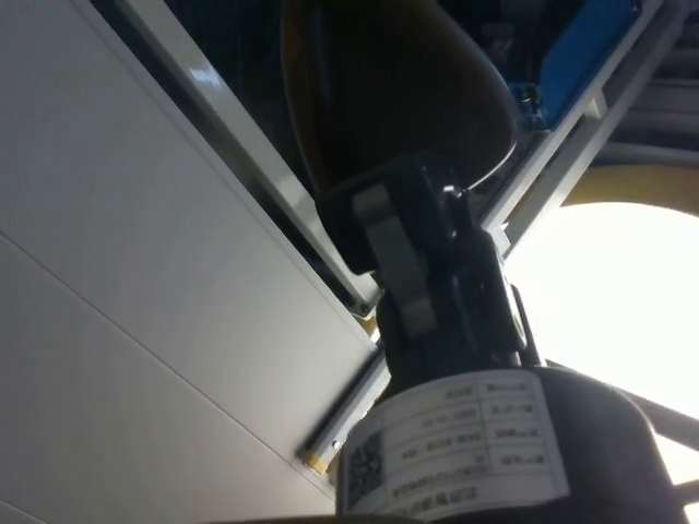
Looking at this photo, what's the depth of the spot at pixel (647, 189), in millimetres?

about 2023 millimetres

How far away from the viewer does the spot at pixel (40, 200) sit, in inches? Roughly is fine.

about 49 inches

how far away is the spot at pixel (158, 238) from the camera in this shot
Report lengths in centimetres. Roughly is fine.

about 142 centimetres

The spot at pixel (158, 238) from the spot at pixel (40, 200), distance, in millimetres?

about 246 millimetres

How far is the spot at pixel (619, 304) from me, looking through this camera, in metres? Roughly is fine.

about 1.93 metres

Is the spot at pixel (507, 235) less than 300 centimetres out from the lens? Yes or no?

yes

